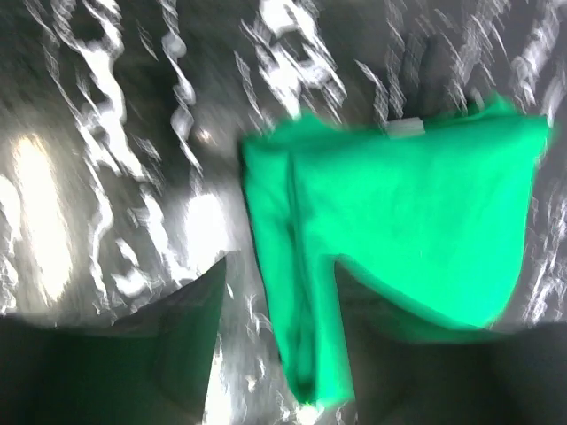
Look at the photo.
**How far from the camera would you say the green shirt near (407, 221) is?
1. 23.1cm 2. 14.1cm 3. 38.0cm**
1. 23.1cm

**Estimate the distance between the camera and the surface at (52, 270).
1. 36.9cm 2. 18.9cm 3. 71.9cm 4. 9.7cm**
2. 18.9cm

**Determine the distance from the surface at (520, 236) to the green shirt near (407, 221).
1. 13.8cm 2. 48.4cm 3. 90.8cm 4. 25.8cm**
1. 13.8cm

